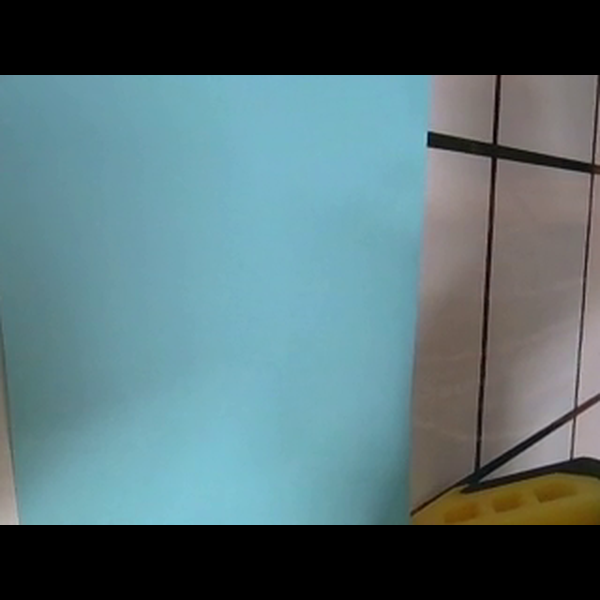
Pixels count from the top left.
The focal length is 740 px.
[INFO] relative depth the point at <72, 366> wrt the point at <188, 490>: -2.2 cm
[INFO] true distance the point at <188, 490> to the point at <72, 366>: 3.5 cm
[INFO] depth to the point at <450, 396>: 21.6 cm
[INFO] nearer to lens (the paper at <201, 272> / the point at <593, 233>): the paper at <201, 272>
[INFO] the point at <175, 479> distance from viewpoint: 12.7 cm
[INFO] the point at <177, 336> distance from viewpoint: 12.4 cm
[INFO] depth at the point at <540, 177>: 25.8 cm
